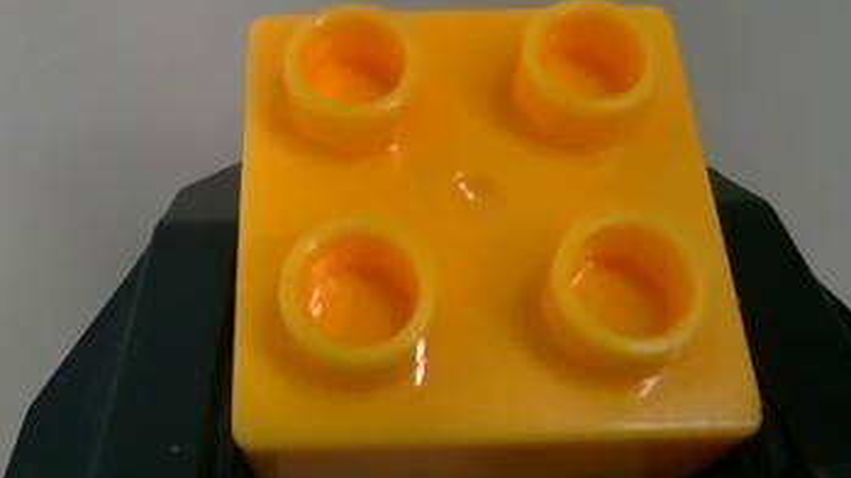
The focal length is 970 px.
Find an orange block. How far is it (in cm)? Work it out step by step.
Position in the image: (488, 320)
Edges: (240, 275), (725, 260)
Span in the image = √((725 − 240)² + (275 − 260)²) = 485 px
Real span ≈ 3.4 cm
Depth = focal length × real span / span in the image = 970 × 3.4 / 485 = 6.8 cm
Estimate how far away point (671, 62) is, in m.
0.075
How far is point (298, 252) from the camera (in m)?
0.064
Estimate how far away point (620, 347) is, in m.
0.060
